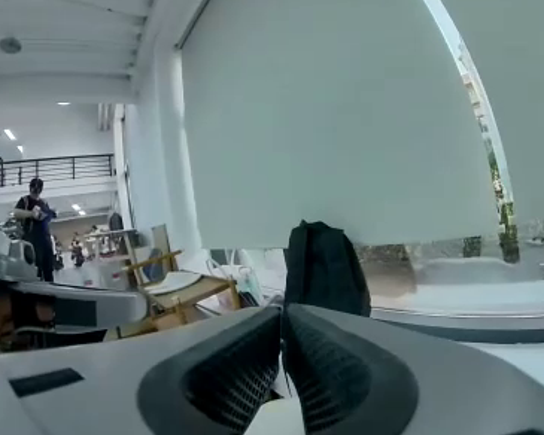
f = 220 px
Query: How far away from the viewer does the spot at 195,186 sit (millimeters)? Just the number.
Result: 1626
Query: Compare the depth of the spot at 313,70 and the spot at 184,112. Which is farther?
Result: spot at 184,112
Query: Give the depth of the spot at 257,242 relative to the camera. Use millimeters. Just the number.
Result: 1175
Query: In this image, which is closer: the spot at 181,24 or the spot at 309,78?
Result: spot at 309,78
